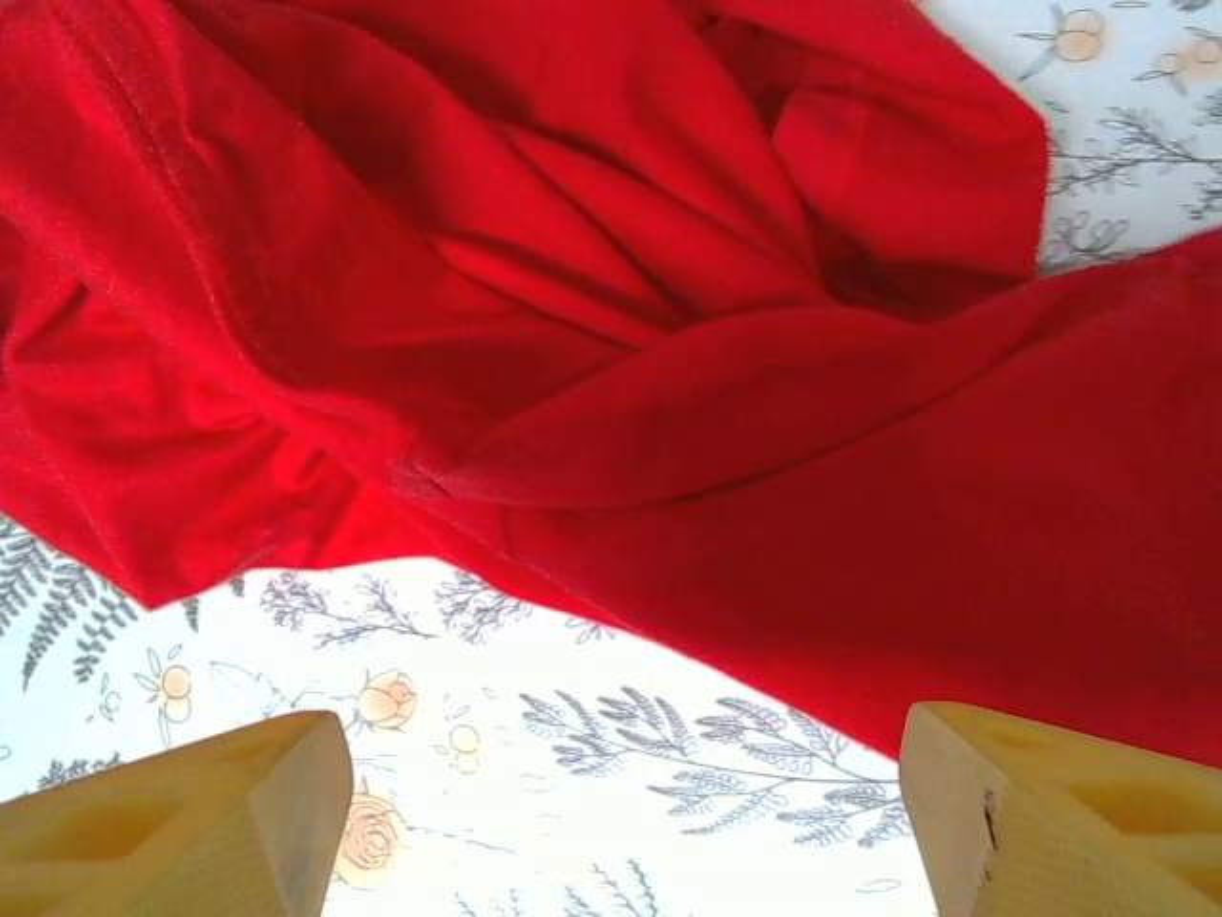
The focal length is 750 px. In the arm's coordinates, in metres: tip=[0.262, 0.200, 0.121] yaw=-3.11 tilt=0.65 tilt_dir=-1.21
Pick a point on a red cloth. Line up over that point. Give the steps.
Red cloth: pixel (638, 310)
Going straight down, the gripper lands at: (717, 660)
Gap right in the picture ≈ -0.013 m
Gap up in the picture ≈ 0.086 m
Picture right, in the arm's axes = (cos(yaw), sin(yaw)) = (cos(-3.11), sin(-3.11)) = (-1.000, -0.032)
Picture up, in the arm's axes = (-sin(yaw), cos(yaw)) = (0.032, -1.000)
Move = gap right · picture right + gap up · picture up = -0.013 · (-1.000, -0.032) + 0.086 · (0.032, -1.000) = (0.016, -0.086) m
Target = tip + move = (0.262, 0.200) + (0.016, -0.086) = (0.278, 0.114) m
Length of the move = √(0.016² + (-0.086)²) = 0.087 m
Lined up already (within 0.02 m)? 0.087 ≥ 0.02, so no
